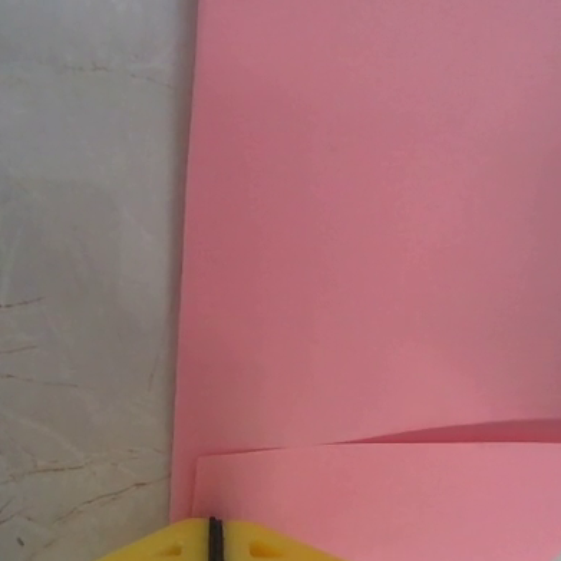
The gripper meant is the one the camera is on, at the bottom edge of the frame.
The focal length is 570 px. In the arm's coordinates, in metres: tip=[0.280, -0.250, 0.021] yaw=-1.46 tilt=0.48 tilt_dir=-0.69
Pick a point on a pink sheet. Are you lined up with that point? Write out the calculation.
Pink sheet: at (432, 177)
Spot straight below the gripper: (210, 543)
Offset right in the picture ≈ 0.040 m
Offset up in the picture ≈ 0.062 m
Picture right, in the arm's axes = (cos(yaw), sin(yaw)) = (cos(-1.46), sin(-1.46)) = (0.111, -0.994)
Picture up, in the arm's axes = (-sin(yaw), cos(yaw)) = (0.994, 0.111)
Move = offset right · picture right + offset up · picture up = 0.040 · (0.111, -0.994) + 0.062 · (0.994, 0.111) = (0.066, -0.033) m
New position = tip + move = (0.280, -0.250) + (0.066, -0.033) = (0.346, -0.283) m
Length of the move = √(0.066² + (-0.033)²) = 0.074 m
Lined up (within 0.02 m)? 0.074 ≥ 0.02, so no
